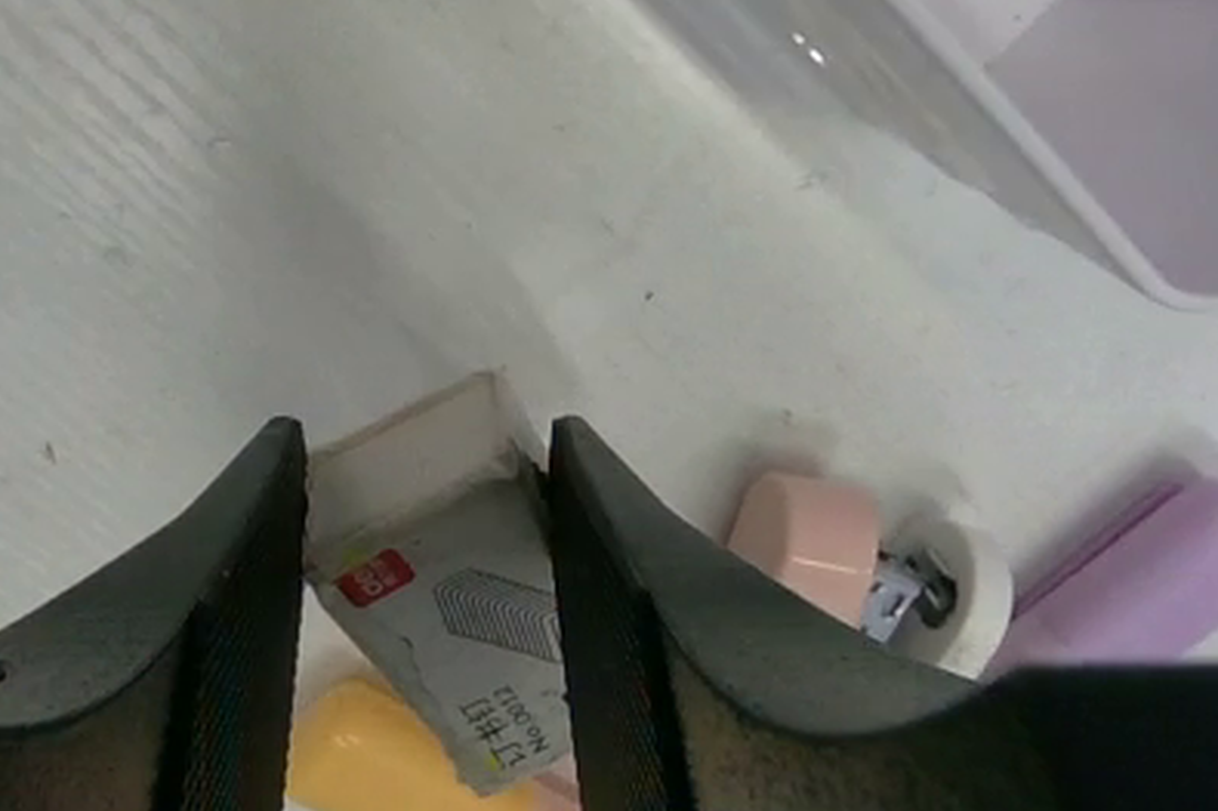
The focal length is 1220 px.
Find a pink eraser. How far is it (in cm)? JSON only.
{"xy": [809, 541], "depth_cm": 19.2}
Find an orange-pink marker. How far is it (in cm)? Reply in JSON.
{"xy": [393, 763], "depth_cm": 20.5}
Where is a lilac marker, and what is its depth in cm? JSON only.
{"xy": [1157, 562], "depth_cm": 20.8}
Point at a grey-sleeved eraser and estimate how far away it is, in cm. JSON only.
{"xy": [454, 630], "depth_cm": 14.6}
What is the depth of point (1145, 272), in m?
0.126
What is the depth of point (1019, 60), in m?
0.181
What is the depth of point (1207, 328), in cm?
20.9
